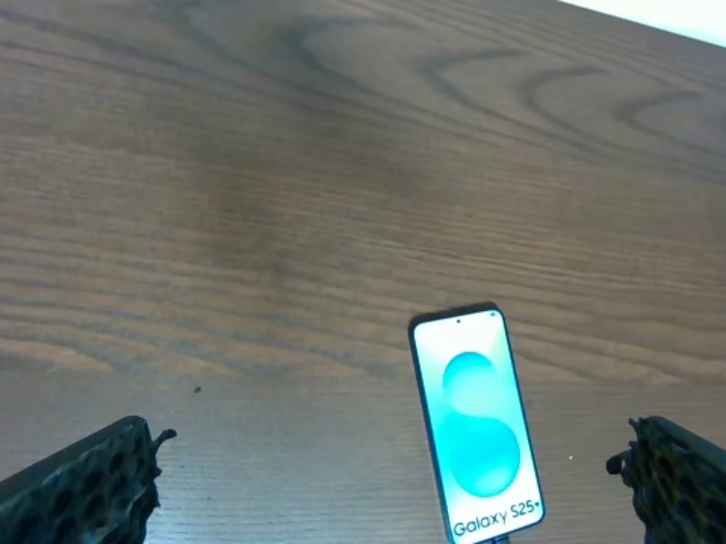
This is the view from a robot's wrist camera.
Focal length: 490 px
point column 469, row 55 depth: 16.2 in.
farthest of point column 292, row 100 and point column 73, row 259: Point column 292, row 100.
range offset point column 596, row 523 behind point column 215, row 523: 2.4 in.
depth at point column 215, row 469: 12.1 in.
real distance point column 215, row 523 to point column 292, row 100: 11.4 in.
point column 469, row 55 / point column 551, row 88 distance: 3.2 in.
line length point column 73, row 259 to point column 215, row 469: 6.1 in.
